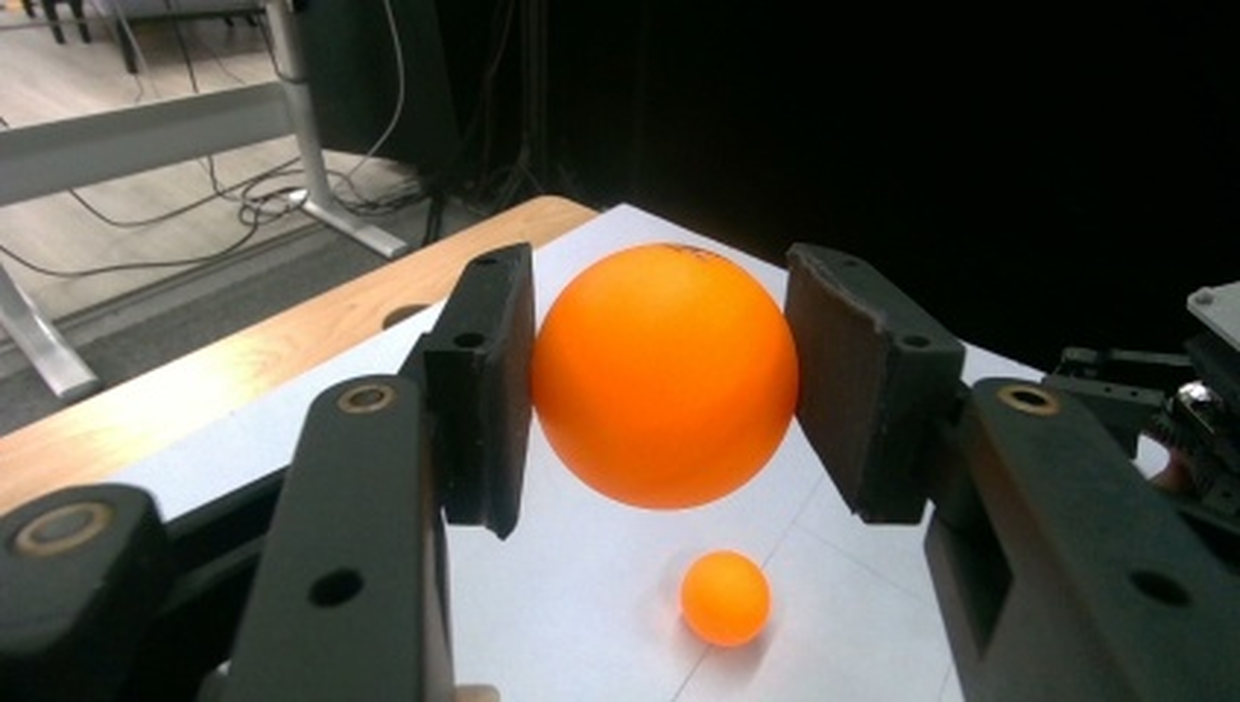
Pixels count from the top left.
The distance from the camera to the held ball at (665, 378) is ninety millimetres.
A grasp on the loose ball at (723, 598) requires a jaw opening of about thirty-nine millimetres.
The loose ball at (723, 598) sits two hundred seventy-one millimetres from the camera.
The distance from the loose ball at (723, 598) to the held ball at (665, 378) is two hundred eleven millimetres.
